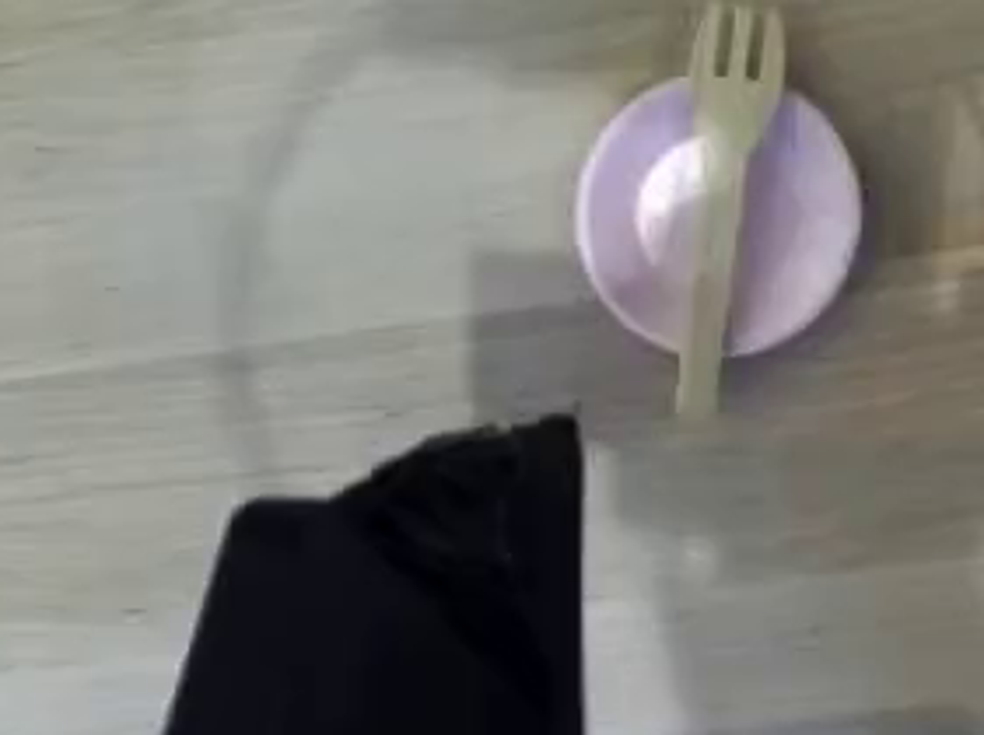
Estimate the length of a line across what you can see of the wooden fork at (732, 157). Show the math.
Actual size: about 9.7 cm
Opposite edges: (724, 360), (739, 7)
Size in the image = sqrt((739 - 724)^2 + (360 - 7)^2) = 353 px
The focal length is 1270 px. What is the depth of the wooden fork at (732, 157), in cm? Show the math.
Depth = focal length * actual size / size in the image = 1270 * 9.7 / 353 = 34.9 cm
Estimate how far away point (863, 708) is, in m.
0.389
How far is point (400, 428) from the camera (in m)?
0.384
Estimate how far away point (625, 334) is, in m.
0.376
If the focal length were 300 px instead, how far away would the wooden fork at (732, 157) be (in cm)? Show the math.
Depth = focal length * actual size / size in the image = 300 * 9.7 / 353 = 8.2 cm
